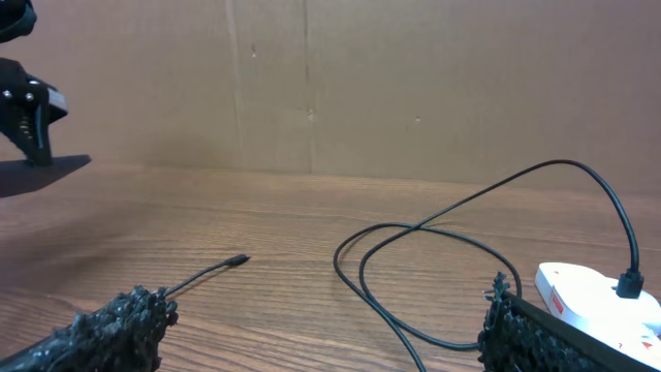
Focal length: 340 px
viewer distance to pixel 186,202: 0.57 m
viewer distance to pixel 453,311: 0.33 m
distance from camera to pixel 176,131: 0.69 m
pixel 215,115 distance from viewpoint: 0.66 m
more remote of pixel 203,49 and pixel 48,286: Pixel 203,49
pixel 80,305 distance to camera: 0.36 m
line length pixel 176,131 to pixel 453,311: 0.62 m
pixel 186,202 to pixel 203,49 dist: 0.28 m
